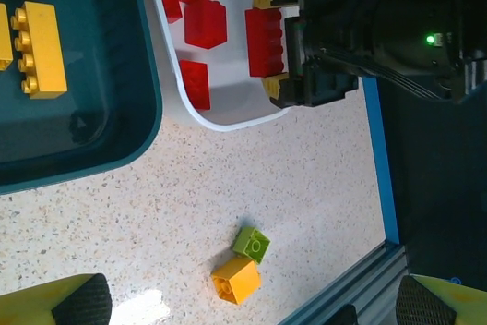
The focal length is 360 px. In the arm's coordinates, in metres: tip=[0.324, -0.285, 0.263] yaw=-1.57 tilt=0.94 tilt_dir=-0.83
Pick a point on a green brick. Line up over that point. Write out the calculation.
Green brick: at (250, 242)
Where the gripper would land: (21, 231)
Error right in the image ≈ 0.223 m
Error up in the image ≈ -0.023 m
Image right, in the arm's axes = (cos(yaw), sin(yaw)) = (cos(-1.57), sin(-1.57)) = (0.001, -1.000)
Image up, in the arm's axes = (-sin(yaw), cos(yaw)) = (1.000, 0.001)
Move = error right × image right + error up × image up = 0.223 × (0.001, -1.000) + (-0.023) × (1.000, 0.001) = (-0.023, -0.223) m
Target = tip + move = (0.324, -0.285) + (-0.023, -0.223) = (0.301, -0.508) m
Distance to move = √((-0.023)² + (-0.223)²) = 0.224 m
Lined up before moving (within 0.02 m)? 0.224 ≥ 0.02, so no
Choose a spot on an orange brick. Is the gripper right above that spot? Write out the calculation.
Orange brick: at (236, 280)
Where the gripper would land: (21, 231)
Error right in the image ≈ 0.192 m
Error up in the image ≈ -0.059 m
Image right, in the arm's axes = (cos(yaw), sin(yaw)) = (cos(-1.57), sin(-1.57)) = (0.001, -1.000)
Image up, in the arm's axes = (-sin(yaw), cos(yaw)) = (1.000, 0.001)
Move = error right × image right + error up × image up = 0.192 × (0.001, -1.000) + (-0.059) × (1.000, 0.001) = (-0.059, -0.192) m
Target = tip + move = (0.324, -0.285) + (-0.059, -0.192) = (0.265, -0.477) m
Distance to move = √((-0.059)² + (-0.192)²) = 0.201 m
Lined up (within 0.02 m)? 0.201 ≥ 0.02, so no
